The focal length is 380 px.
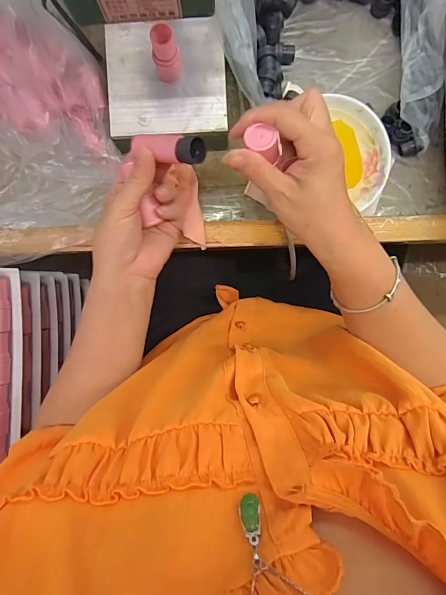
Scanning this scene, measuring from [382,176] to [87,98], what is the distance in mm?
325

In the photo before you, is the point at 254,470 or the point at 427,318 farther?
the point at 427,318

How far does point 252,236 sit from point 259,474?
0.863 feet

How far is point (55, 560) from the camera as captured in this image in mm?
181

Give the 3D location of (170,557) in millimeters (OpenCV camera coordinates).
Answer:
(-25, 125, 182)

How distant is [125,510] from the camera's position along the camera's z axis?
20.3cm

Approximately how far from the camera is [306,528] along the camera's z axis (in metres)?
0.193

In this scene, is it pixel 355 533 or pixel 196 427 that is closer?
pixel 355 533

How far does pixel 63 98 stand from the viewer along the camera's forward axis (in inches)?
15.47

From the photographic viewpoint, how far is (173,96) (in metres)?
0.393

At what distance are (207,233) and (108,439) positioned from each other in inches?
9.66

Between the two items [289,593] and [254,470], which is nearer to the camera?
[289,593]

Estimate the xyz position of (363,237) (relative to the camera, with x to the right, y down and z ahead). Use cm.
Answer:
(11.0, -4.7, 29.6)

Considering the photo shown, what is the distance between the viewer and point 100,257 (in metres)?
0.325

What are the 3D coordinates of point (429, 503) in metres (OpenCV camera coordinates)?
(0.106, 0.106, 0.195)

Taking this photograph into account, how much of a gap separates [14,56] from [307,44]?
311mm

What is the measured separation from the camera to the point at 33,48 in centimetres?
35.9

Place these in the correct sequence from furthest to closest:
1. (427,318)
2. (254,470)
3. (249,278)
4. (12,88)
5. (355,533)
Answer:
(249,278) → (12,88) → (427,318) → (254,470) → (355,533)

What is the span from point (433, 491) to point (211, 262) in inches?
15.05

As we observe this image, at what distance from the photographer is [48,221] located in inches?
16.37

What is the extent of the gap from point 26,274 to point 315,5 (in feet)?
1.504

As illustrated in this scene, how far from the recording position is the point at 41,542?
18.8 cm

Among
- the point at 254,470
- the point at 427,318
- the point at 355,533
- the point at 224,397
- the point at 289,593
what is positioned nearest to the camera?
the point at 289,593
